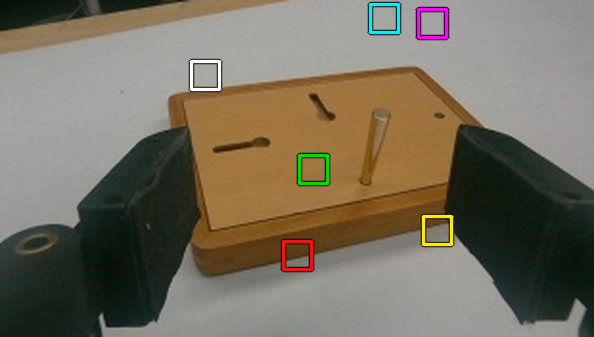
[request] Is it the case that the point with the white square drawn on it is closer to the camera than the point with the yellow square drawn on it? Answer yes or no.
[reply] No
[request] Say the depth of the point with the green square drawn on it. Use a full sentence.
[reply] In this image, the depth of the point with the green square drawn on it is roughly 0.224 meters.
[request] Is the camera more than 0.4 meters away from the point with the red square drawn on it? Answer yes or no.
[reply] No
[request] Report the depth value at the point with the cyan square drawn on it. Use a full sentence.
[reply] The estimated depth of the point with the cyan square drawn on it from the camera is 0.438 meters.
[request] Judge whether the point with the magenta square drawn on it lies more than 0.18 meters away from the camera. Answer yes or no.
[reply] Yes
